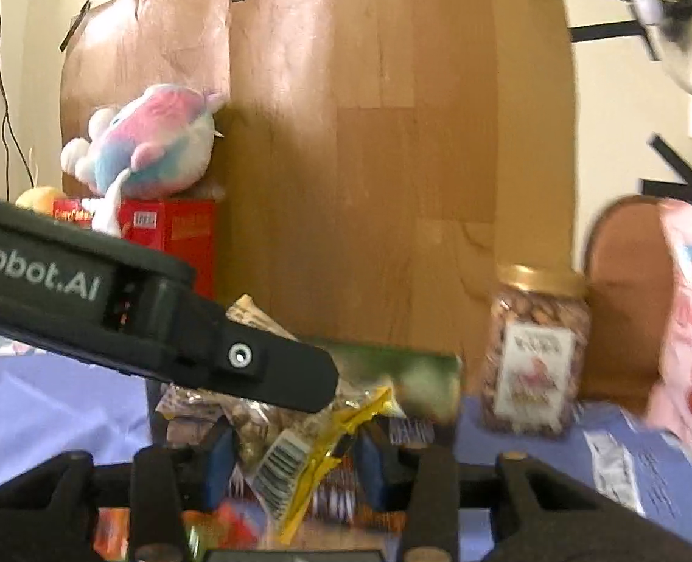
the spot at pixel (659, 392) range from camera: 39.3 centimeters
depth of the spot at pixel (485, 168): 45.8 centimeters
the spot at pixel (512, 295) camera depth: 39.6 centimeters
distance the spot at pixel (117, 180) to the spot at pixel (659, 392): 62.0 centimeters
direct distance the spot at pixel (495, 114)–the spot at pixel (145, 22): 50.7 centimeters
